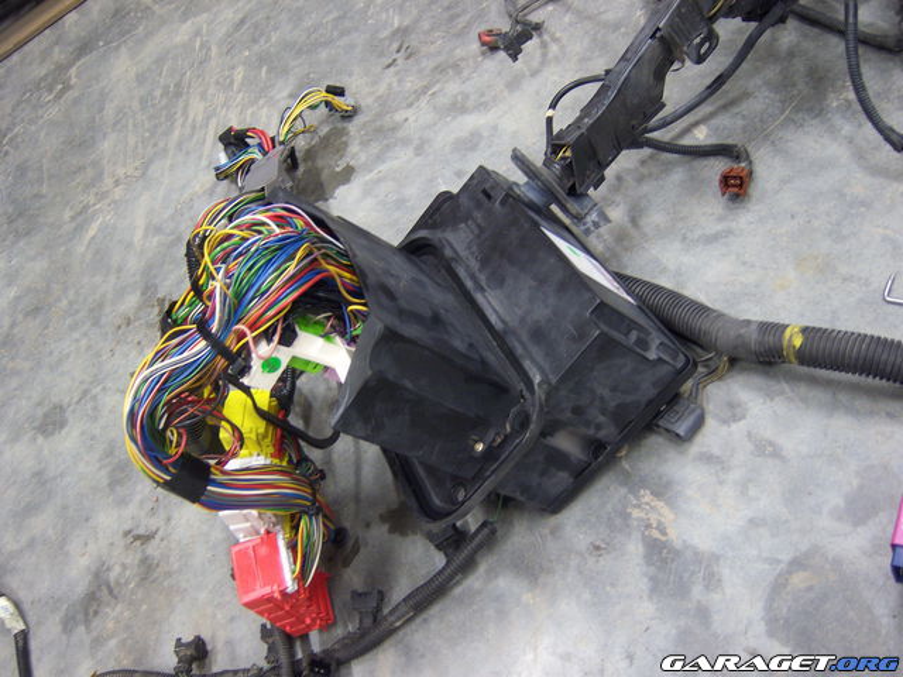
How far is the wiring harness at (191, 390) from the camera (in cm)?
74.2
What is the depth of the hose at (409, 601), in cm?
71.0
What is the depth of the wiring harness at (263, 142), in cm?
90.6
